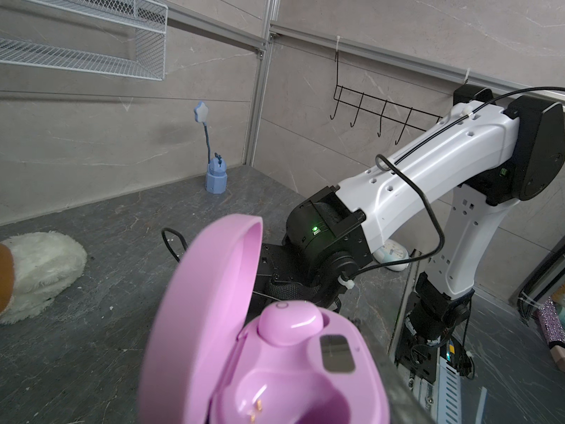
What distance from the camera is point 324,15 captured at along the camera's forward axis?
699 millimetres

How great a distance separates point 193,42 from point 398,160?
2.196 ft

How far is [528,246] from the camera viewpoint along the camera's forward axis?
0.58 m

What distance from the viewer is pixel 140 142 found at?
0.67 metres

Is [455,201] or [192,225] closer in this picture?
[455,201]

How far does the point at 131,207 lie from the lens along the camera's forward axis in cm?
62.5

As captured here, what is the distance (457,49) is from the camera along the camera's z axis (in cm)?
53.9

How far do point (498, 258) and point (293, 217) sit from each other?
71.6 cm

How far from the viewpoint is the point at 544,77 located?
466 millimetres

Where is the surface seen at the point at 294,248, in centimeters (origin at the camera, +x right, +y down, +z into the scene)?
(1.4, 3.7, 25.9)

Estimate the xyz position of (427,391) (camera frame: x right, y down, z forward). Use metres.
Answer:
(0.252, 0.289, 0.401)

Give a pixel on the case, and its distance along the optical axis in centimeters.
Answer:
[352, 382], 5.7 centimeters

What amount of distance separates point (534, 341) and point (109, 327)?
2.933ft

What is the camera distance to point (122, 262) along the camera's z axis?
0.49 meters

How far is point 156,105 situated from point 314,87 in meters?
0.48

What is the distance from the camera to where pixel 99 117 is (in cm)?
57.1

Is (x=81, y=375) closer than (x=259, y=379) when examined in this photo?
No
